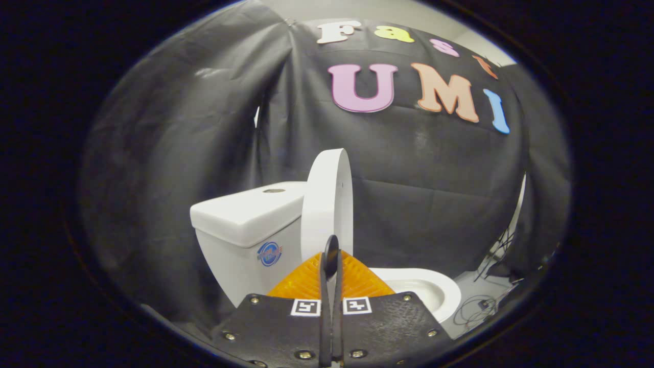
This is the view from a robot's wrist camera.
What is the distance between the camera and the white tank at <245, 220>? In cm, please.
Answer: approx. 16.9 cm
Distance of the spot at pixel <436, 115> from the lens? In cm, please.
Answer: approx. 57.7 cm
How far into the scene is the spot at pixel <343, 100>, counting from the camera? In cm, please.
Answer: approx. 67.5 cm
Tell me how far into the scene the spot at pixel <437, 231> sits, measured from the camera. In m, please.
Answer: approx. 0.648 m
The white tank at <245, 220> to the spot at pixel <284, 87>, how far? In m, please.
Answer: approx. 0.767 m
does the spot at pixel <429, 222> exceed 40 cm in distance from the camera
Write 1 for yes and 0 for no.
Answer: 1
